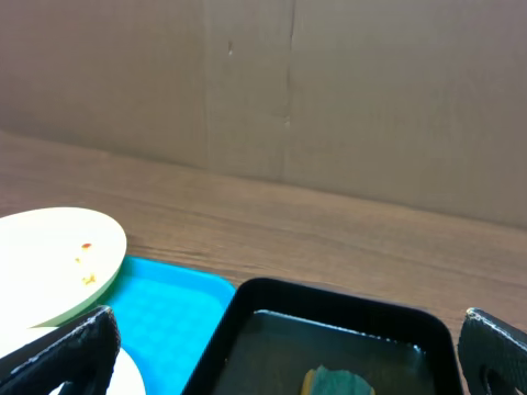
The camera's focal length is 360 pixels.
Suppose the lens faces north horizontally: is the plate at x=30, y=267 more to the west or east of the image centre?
west

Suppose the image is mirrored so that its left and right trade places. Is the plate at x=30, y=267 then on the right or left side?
right

